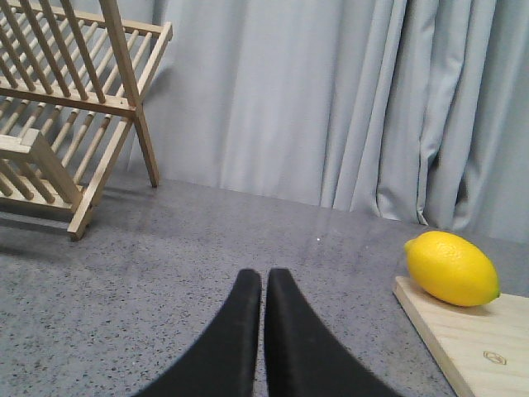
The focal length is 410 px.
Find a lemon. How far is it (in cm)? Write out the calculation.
Pixel: (447, 265)
Edge pixels: (436, 297), (468, 242)
Apparent span = √((468 - 436)² + (297 - 242)²) = 64 px
Physical span ≈ 6.2 cm
Depth = focal length · physical span / apparent span = 410 · 6.2 / 64 = 39.7 cm
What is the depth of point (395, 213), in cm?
78.8
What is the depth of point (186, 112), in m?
0.759
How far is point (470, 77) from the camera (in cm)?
70.8
